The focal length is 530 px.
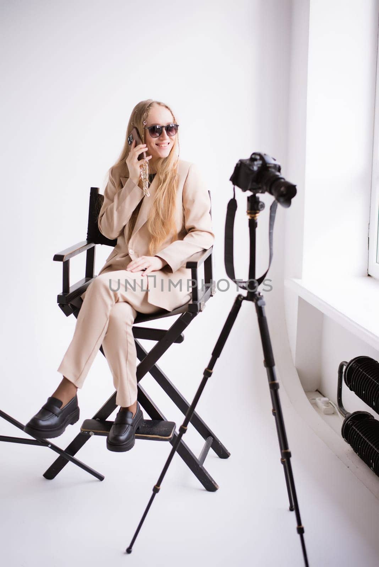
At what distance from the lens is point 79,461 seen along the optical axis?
2.17 m

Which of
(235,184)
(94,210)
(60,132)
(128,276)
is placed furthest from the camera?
(60,132)

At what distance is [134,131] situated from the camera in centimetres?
226

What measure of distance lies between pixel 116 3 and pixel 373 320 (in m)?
2.15

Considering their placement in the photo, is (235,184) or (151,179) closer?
(235,184)

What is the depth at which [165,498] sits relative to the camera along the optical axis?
2145 mm

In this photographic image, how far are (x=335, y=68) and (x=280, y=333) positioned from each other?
1.54 m

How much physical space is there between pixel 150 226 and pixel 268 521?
1270 millimetres

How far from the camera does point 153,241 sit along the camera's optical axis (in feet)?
7.47

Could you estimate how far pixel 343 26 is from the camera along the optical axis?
2758 mm

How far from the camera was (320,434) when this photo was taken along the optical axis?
2604 millimetres

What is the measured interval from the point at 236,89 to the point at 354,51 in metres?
0.66

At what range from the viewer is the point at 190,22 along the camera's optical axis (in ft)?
9.62

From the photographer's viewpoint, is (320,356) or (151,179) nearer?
(151,179)

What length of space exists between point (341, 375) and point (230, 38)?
6.42 ft

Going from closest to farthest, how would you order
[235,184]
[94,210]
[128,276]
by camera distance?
[235,184]
[128,276]
[94,210]

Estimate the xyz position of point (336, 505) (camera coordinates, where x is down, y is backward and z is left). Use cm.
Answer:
(88, -207, -58)

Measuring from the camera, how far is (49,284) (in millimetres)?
3064

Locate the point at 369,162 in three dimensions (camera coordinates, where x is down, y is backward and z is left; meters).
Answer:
(-0.67, -2.90, -0.99)

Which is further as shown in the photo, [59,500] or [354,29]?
[354,29]

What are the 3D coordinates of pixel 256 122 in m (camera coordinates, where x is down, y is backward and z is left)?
(-0.95, -3.09, -0.39)

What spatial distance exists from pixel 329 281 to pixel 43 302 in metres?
1.64

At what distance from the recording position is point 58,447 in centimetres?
215
